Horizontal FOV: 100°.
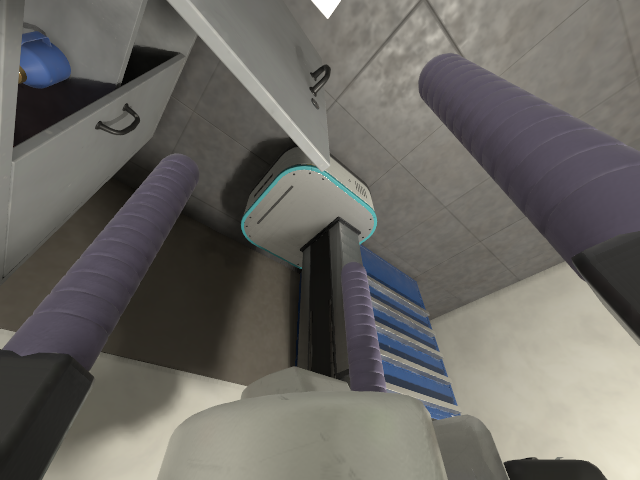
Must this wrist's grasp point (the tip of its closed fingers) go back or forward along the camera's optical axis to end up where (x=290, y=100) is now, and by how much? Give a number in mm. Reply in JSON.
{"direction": "forward", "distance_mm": 237}

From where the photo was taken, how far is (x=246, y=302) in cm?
138.7

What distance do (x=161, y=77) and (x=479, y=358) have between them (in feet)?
7.546

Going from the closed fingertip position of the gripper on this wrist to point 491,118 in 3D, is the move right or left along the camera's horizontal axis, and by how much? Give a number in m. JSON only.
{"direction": "right", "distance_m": 0.037}

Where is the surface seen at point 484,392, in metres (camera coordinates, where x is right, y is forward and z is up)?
(1.073, 1.740, -0.995)

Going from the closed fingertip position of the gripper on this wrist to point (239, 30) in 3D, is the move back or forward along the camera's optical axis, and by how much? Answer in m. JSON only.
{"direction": "forward", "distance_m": 0.200}

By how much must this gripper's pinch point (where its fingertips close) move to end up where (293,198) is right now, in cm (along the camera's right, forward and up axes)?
(-10.5, 91.3, 13.6)

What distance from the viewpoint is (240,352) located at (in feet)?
3.992

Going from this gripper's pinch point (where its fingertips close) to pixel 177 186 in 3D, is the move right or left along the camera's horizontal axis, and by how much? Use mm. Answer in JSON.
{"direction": "left", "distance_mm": 58}

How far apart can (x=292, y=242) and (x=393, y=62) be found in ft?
2.628

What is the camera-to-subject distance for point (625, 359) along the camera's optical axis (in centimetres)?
135.6

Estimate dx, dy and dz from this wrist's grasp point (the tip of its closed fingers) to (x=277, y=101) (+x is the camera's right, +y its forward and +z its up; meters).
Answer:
(-0.053, 0.190, 0.143)

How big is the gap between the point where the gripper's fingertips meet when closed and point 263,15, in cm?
52.8

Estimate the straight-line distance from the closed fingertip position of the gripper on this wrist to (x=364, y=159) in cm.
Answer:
115.1

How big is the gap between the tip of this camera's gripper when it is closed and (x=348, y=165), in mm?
1153

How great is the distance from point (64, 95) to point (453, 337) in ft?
7.953

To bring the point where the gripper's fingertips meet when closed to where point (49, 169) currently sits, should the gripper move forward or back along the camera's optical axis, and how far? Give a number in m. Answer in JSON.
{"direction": "forward", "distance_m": 0.340}

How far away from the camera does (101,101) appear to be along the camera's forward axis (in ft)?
1.776

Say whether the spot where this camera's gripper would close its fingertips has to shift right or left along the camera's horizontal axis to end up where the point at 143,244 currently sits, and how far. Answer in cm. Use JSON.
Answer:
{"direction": "left", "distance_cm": 5.7}

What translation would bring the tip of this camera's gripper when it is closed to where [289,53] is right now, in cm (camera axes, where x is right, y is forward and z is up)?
(-6.0, 37.7, 33.2)
